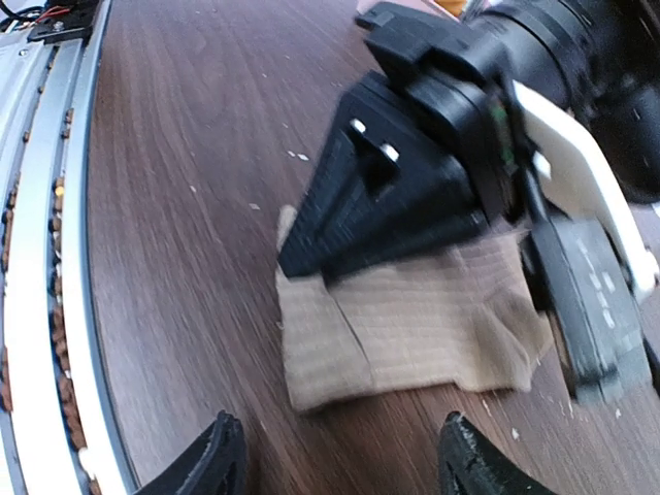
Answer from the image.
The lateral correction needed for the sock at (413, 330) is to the right.
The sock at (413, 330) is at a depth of 6 inches.
